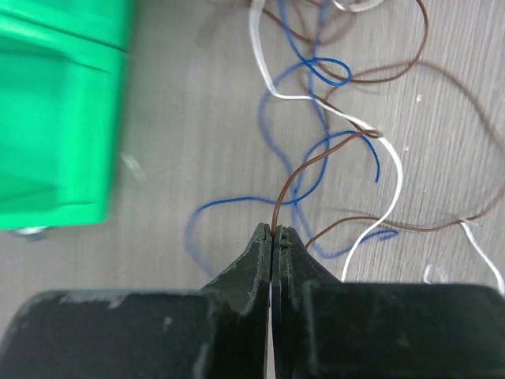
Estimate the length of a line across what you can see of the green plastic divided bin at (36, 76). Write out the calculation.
Physical size ≈ 12.1 cm
Edge pixels: (37, 22), (37, 225)
Size in the image = 225 - 22 = 203 px
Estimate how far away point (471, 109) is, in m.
0.229
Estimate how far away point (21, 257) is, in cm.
28.9
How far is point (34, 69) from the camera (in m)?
0.257
